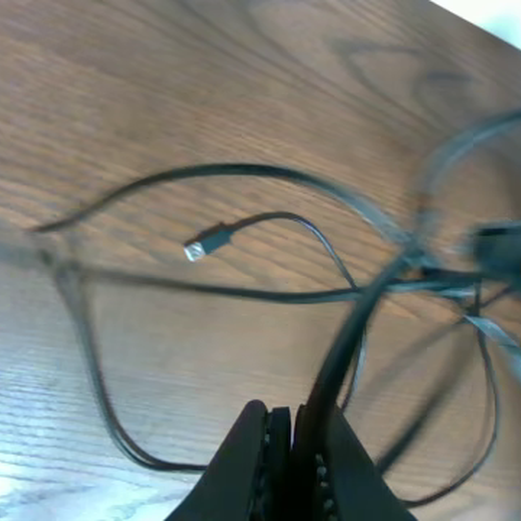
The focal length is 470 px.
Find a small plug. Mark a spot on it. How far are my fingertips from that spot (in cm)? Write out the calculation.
Where the fingertips would meet: pixel (286, 427), depth ~ 9.5 cm
Small plug: pixel (212, 238), depth ~ 40.9 cm
Ahead = object depth - fingertip depth = 40.9 - 9.5 = 31.4 cm
Right of the fingertips ~ -6.8 cm
Down from the fingertips ~ -5.4 cm
Total distance = sqrt(ahead**2 + right**2 + down**2) = sqrt(31.4**2 + (-6.8)**2 + (-5.4)**2) = 32.6 cm
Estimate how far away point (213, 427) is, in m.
0.406
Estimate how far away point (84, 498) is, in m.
0.363
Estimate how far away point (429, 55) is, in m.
0.519
